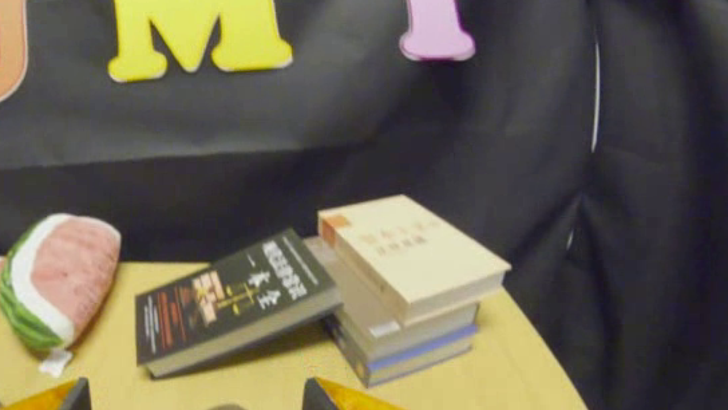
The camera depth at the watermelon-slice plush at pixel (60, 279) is 45.9 cm.
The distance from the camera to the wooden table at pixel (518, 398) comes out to 44.6 cm.
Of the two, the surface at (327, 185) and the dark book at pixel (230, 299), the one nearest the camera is the dark book at pixel (230, 299).
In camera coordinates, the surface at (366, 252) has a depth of 55.2 cm.
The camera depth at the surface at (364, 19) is 76.4 cm.
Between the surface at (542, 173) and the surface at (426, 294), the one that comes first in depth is the surface at (426, 294).
